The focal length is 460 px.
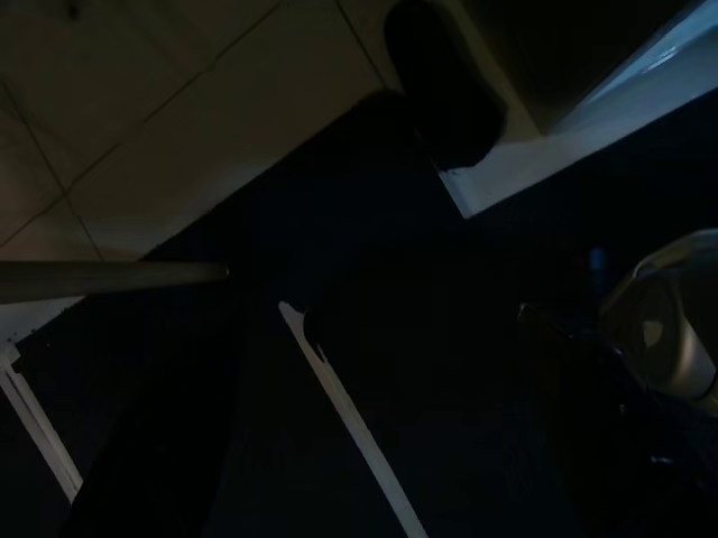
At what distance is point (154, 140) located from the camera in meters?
0.665

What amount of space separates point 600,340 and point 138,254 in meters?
0.711

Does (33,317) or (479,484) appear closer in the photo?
(479,484)

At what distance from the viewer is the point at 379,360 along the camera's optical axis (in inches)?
23.91

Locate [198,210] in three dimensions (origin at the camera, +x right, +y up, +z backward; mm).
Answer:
(-239, 82, -652)

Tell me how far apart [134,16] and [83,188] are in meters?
0.267

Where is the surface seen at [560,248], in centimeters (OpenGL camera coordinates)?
(23.5, 2.3, -55.0)

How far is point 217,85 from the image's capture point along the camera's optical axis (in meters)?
0.633

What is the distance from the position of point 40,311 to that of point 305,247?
46.4 cm

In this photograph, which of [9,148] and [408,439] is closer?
[408,439]

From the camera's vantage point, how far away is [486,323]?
0.574 m

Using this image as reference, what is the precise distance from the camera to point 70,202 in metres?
0.711

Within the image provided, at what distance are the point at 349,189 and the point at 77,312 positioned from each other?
478mm

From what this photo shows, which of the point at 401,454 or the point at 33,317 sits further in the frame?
the point at 33,317

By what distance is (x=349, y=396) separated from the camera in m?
0.621

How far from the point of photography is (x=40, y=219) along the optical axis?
2.378ft

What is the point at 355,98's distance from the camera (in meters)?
0.585

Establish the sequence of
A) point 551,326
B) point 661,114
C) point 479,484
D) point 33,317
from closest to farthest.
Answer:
point 551,326 < point 661,114 < point 479,484 < point 33,317

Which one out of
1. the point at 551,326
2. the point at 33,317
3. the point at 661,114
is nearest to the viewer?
the point at 551,326

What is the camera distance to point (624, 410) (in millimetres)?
70

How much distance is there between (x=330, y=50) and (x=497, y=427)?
0.531 m

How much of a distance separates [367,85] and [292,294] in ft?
0.953

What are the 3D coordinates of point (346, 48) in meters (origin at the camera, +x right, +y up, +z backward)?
(-0.024, 0.280, -0.583)
